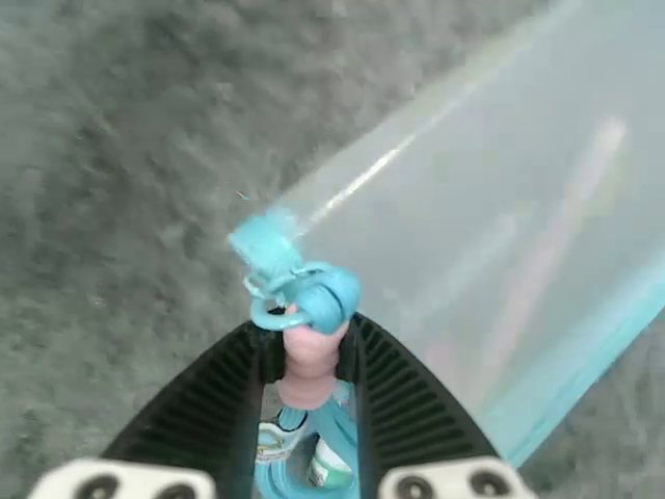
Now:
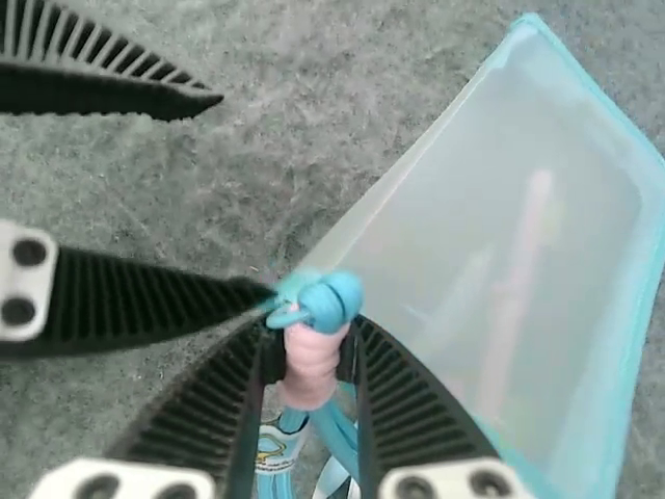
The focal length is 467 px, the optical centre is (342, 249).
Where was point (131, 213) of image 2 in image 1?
[93, 109]
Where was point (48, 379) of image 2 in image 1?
[1, 295]
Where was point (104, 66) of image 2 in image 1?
out of view
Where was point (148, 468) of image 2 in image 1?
on the gripper
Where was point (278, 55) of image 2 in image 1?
out of view
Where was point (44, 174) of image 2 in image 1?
out of view
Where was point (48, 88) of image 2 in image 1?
out of view
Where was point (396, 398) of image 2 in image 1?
on the gripper
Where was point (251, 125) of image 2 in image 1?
[253, 3]
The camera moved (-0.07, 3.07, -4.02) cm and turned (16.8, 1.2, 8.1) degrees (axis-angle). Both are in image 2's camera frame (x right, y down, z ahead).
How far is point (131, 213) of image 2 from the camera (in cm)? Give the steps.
Match in image 1: (93, 109)
Lens distortion: small
Corrected for the turn = (93, 109) rotated by (-16.8, -1.2, -8.1) degrees = (81, 285)
Disparity in y = 285 - 213 = 72 px
Pixels from centre = 285 - 249 = 36 px
Depth = (focal length * move down - pixels from centre * move ahead) / disparity = (467 * 3.07 - 36 * (-4.02)) / 72 = (1433.69 - (-144.72)) / 72 = 1578.41 / 72 = 21.9 cm
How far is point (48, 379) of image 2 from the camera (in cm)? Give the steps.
Match in image 1: (1, 295)
Lens distortion: small
Corrected for the turn = (1, 295) rotated by (-16.8, -1.2, -8.1) degrees = (-26, 499)
Disparity in y = 499 - 379 = 120 px
Pixels from centre = 499 - 249 = 250 px
Depth = (focal length * move down - pixels from centre * move ahead) / disparity = (467 * 3.07 - 250 * (-4.02)) / 120 = (1433.69 - (-1005)) / 120 = 2438.69 / 120 = 20.3 cm
